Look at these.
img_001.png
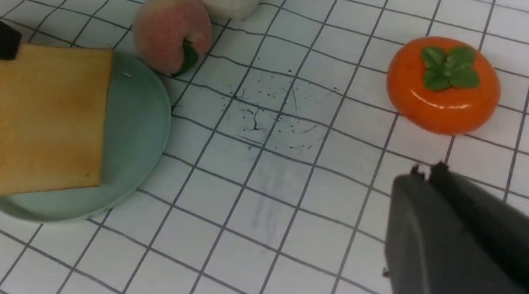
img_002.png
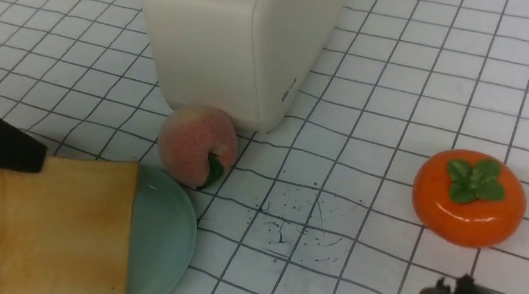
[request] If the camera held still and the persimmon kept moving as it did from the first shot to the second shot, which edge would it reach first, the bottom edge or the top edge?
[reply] the bottom edge
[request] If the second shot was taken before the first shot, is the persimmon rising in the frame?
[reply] yes
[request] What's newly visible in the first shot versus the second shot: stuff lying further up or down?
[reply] down
